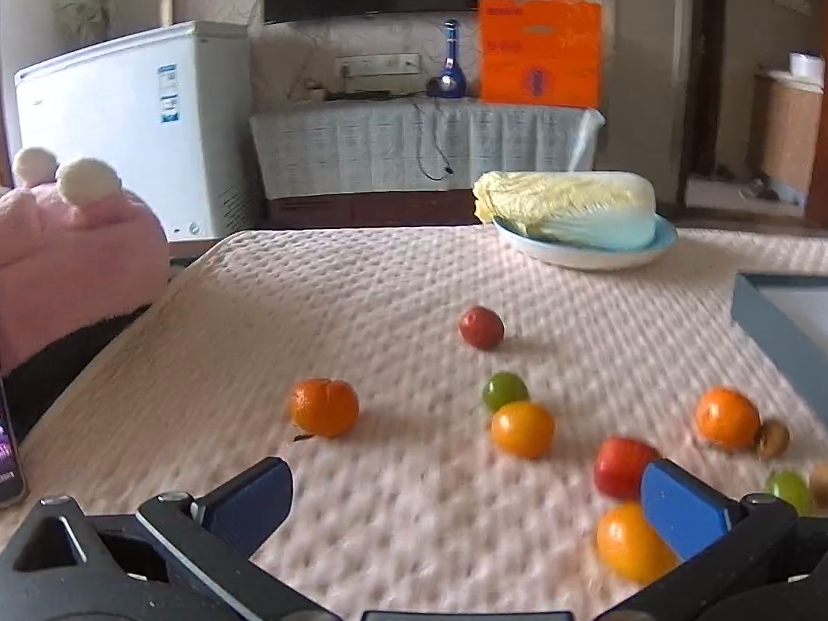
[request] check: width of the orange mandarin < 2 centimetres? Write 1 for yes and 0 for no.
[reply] 0
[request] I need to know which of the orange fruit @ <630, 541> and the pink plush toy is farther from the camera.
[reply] The pink plush toy.
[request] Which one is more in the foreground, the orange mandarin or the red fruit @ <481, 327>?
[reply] The orange mandarin.
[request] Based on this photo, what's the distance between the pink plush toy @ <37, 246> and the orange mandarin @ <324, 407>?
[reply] 28.9 centimetres.
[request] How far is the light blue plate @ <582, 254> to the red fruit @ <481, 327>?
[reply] 17.1 centimetres.
